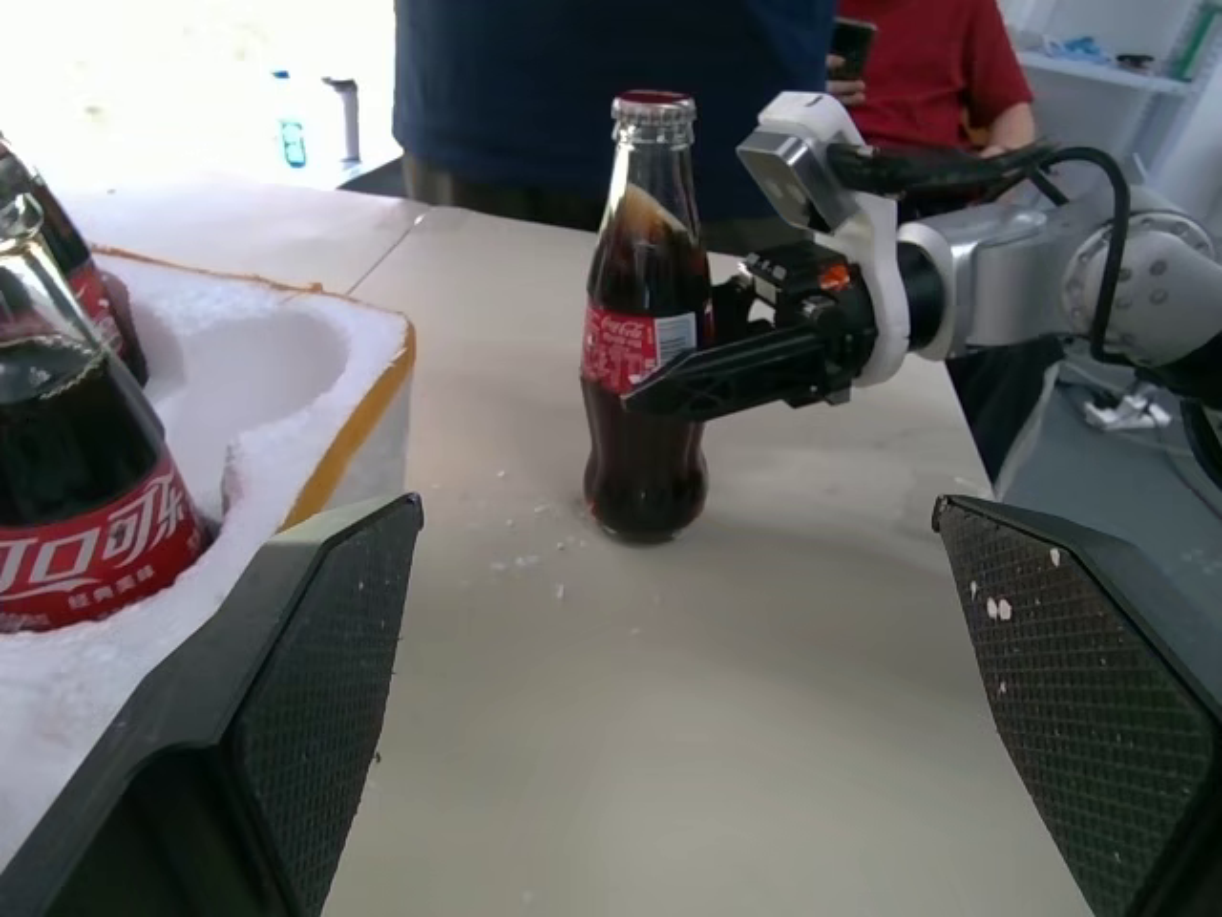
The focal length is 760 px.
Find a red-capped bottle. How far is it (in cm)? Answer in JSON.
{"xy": [646, 314], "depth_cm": 28.3}
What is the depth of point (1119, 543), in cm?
7.7
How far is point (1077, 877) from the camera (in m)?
0.071
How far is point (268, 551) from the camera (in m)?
0.077
